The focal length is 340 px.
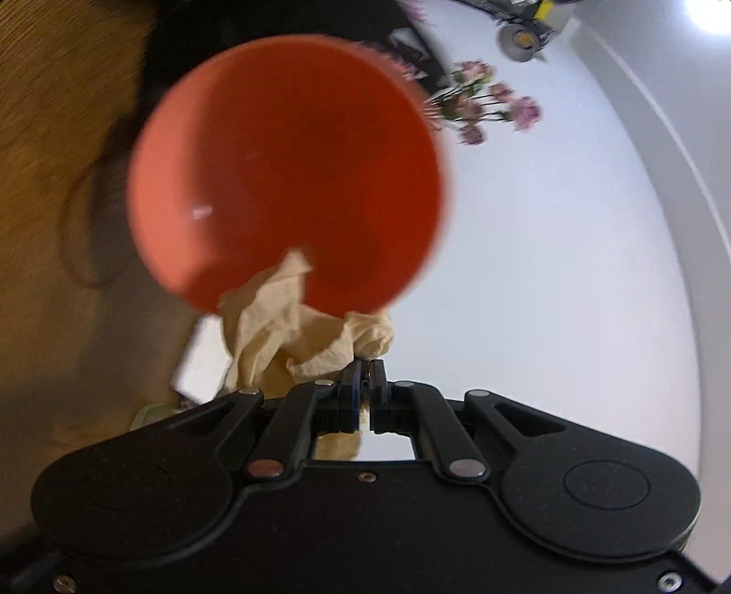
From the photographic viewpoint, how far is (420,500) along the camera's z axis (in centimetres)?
4.9

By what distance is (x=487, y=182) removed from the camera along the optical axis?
102.2 centimetres

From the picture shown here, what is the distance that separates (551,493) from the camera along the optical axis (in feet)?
0.147

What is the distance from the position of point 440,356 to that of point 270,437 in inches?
28.23

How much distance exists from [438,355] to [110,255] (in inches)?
27.88

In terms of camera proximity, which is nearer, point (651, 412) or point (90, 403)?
point (90, 403)

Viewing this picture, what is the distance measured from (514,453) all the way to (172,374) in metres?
0.221

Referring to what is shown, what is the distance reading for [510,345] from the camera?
794 mm

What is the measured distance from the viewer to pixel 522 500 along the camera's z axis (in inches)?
1.75

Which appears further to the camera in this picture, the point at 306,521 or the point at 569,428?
the point at 569,428

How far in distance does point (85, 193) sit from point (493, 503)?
0.151 m

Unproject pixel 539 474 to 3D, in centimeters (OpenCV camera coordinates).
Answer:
(3.1, 3.2, 5.0)

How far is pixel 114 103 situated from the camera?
0.086 metres

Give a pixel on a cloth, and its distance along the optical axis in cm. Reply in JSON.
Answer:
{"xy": [293, 338], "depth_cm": 12.8}

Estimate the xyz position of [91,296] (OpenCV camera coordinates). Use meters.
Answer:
(-0.116, 0.000, 0.108)

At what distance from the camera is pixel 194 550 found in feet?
0.109

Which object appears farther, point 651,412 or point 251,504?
point 651,412

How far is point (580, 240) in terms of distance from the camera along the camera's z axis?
3.276 ft
